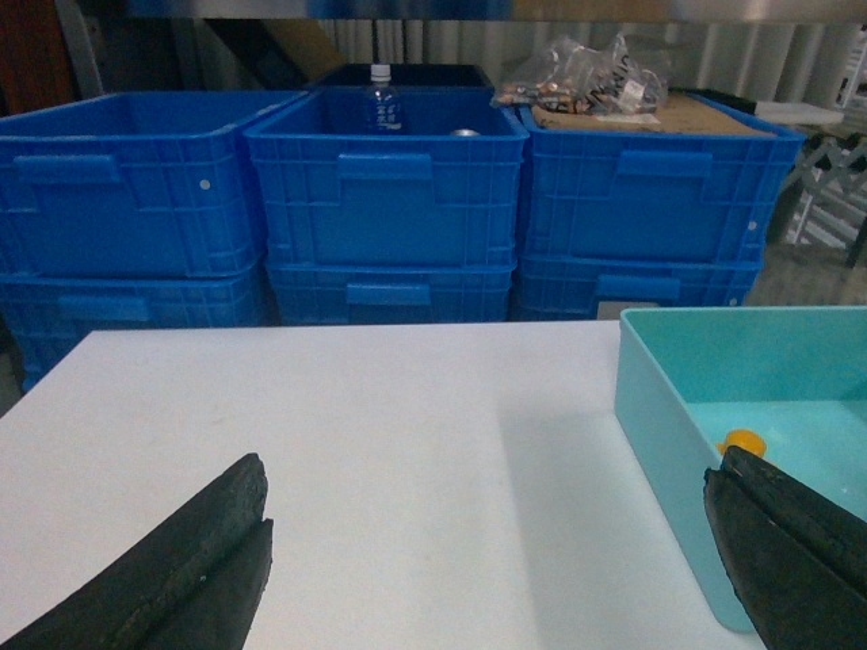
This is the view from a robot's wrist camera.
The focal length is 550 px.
Give the lateral move that would center the gripper on the blue box near (x=653, y=393). Round it.
=> 6 inches right
What forward distance along the gripper's axis separates the fingertips from the blue box near (x=653, y=393)? Round it.
=> approximately 10 inches
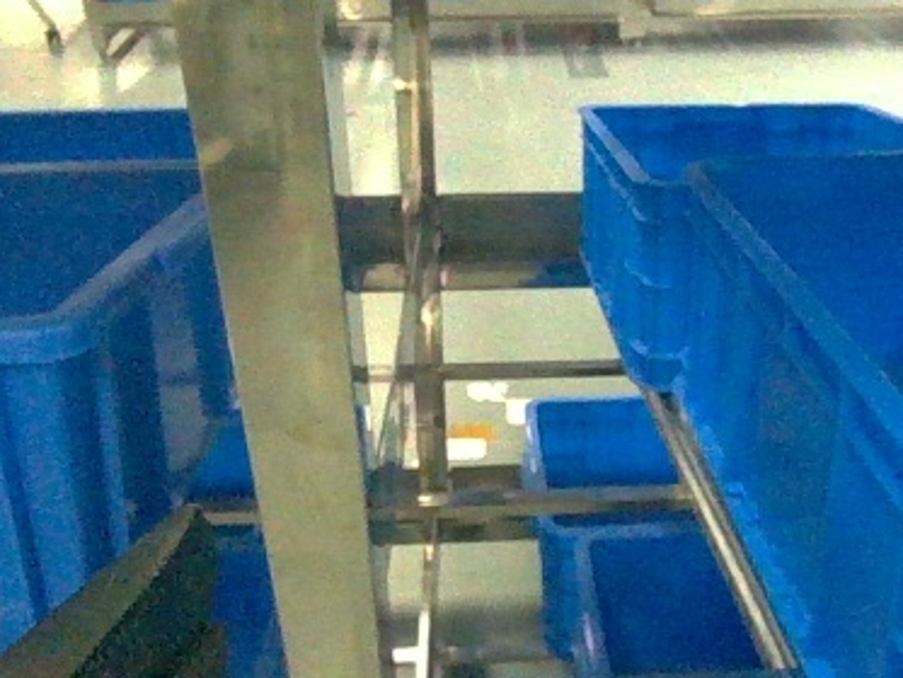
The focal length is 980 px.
Give the lateral move that would center the gripper on the box near (x=807, y=325). Round it.
=> 4 inches right
What forward distance along the gripper's axis separates the fingertips from the box near (x=807, y=325)? Round it.
=> approximately 11 inches
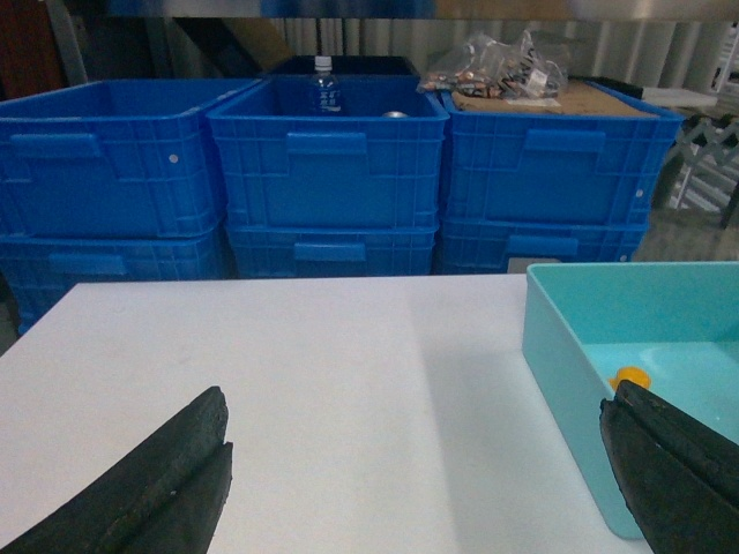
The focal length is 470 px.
Give the lateral move that would center the gripper on the blue box near (x=567, y=339). Round it.
=> 6 inches right
What forward distance along the gripper's axis separates the fingertips from the blue box near (x=567, y=339)? Round it.
=> approximately 9 inches
